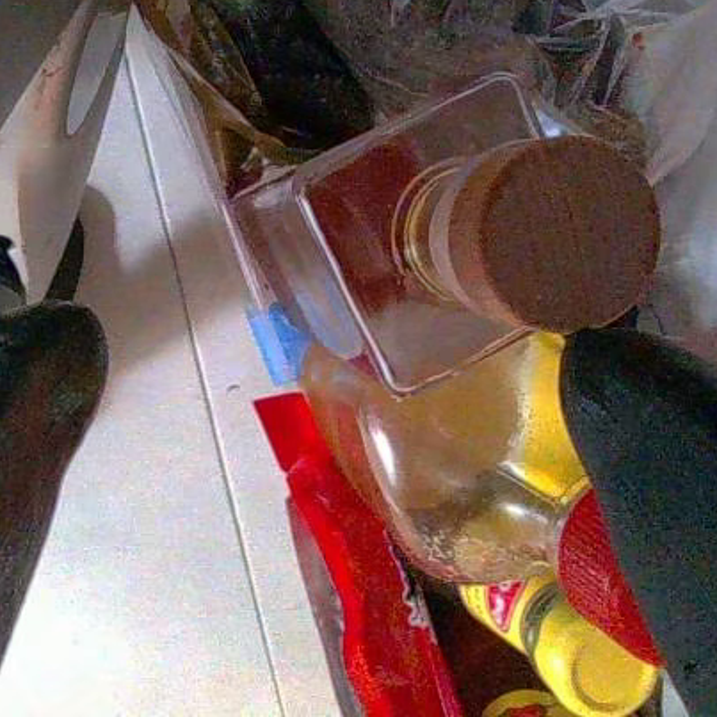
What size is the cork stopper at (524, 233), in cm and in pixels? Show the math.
True size ≈ 3.0 cm
Edge pixels: (447, 233), (659, 233)
Apparent size = 659 − 447 = 212 px
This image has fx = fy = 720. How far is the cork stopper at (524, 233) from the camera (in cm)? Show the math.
Distance = focal length × true size / apparent size = 720 × 3.0 / 212 = 10.2 cm
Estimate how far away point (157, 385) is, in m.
0.62
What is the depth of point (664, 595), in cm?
7.9
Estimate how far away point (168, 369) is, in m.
0.62
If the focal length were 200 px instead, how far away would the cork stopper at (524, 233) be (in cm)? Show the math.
Distance = focal length × true size / apparent size = 200 × 3.0 / 212 = 2.8 cm
